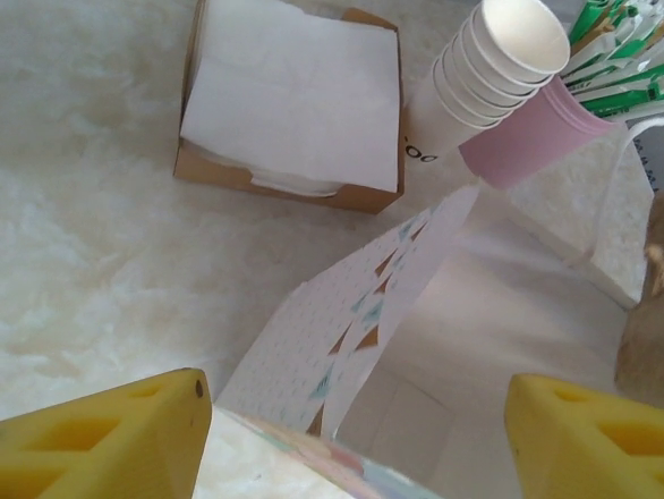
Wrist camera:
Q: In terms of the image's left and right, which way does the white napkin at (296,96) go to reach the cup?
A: Right.
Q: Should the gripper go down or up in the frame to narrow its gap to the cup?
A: Up.
